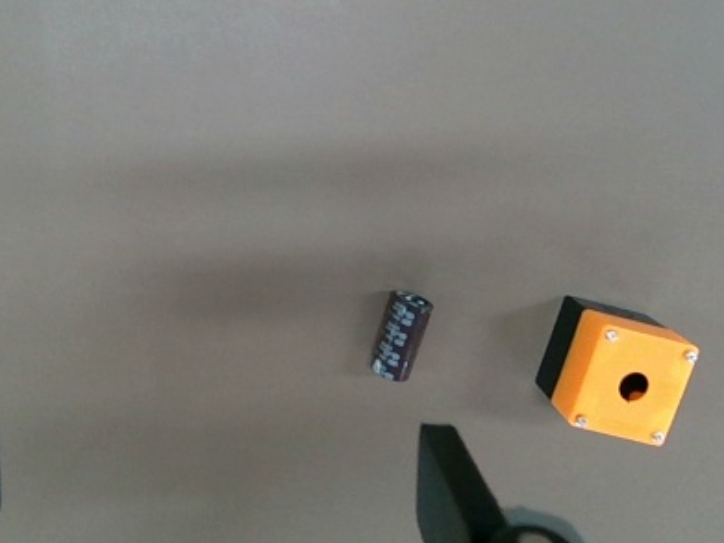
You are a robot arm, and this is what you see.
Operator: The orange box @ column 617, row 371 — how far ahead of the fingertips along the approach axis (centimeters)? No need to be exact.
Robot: Approximately 32 centimeters.
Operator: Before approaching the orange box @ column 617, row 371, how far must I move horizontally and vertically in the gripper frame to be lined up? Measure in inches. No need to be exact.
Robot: In the gripper frame, pointing the fingers straight at the orange box @ column 617, row 371 calls for a shift of 10 inches right and 4 inches down.
